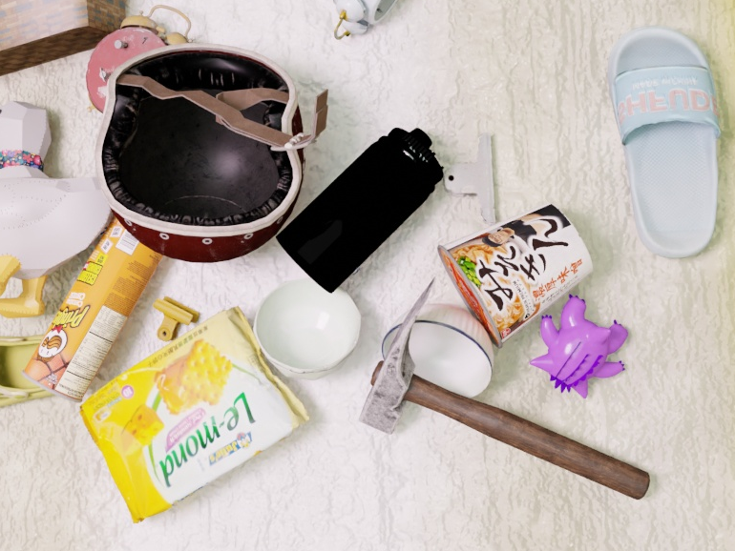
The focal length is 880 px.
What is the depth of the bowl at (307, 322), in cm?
96.7
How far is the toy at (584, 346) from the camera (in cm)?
90.7
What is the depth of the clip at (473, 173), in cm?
96.2
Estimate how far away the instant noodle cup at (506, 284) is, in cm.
90.7
